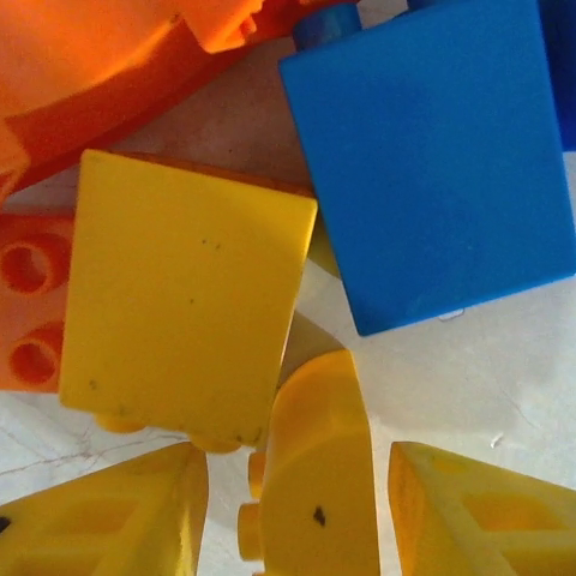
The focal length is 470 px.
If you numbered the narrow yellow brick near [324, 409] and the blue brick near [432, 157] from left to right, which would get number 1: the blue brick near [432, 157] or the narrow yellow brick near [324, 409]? the narrow yellow brick
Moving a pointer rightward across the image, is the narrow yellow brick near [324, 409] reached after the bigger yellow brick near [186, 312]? yes
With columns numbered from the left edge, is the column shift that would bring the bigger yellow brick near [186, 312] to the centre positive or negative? positive
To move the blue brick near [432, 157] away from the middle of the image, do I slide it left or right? right
